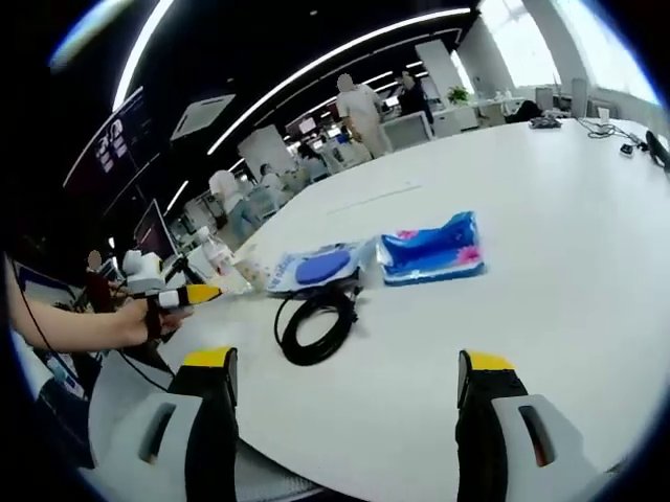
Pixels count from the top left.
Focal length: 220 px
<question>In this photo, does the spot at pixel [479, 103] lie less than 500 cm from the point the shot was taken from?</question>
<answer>yes</answer>
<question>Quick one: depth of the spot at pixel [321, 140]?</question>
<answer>348 cm</answer>
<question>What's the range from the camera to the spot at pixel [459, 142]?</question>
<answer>70 cm</answer>
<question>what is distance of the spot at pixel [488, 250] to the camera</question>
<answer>23 cm</answer>
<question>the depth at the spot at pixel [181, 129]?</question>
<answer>226 cm</answer>
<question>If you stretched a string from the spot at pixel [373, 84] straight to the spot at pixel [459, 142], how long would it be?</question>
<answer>558 cm</answer>
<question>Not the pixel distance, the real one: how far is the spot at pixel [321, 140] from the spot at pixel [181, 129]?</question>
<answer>241 cm</answer>
